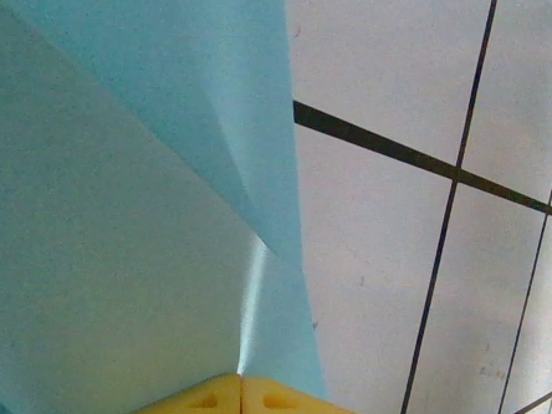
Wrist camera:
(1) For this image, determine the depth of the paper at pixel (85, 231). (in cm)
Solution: 6.4 cm from the camera.
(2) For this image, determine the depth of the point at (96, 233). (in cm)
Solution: 6.5 cm from the camera.
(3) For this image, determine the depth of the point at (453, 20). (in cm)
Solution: 13.3 cm from the camera.
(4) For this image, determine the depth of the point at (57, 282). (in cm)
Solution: 6.2 cm from the camera.
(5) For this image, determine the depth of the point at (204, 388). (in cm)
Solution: 8.2 cm from the camera.
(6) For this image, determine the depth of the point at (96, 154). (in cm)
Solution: 6.4 cm from the camera.
